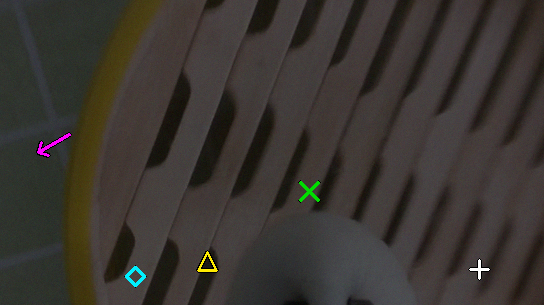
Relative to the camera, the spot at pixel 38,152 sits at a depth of 0.228 m.
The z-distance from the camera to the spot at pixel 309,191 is 0.216 m.
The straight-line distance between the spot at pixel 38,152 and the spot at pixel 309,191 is 0.102 m.
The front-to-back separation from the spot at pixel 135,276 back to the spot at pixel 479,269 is 0.040 m.
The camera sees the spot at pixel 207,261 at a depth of 0.206 m.
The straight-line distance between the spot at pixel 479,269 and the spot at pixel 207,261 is 0.109 m.
